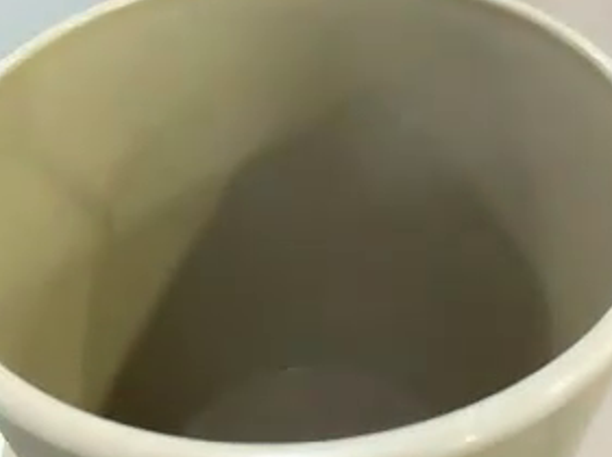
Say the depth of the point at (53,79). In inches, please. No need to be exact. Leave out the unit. 4
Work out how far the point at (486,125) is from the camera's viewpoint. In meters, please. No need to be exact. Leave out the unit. 0.11
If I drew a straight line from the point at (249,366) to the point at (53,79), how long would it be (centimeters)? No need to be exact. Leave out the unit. 8
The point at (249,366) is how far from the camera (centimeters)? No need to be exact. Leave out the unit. 16
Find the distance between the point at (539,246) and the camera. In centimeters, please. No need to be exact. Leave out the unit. 11
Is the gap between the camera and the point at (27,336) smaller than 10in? yes
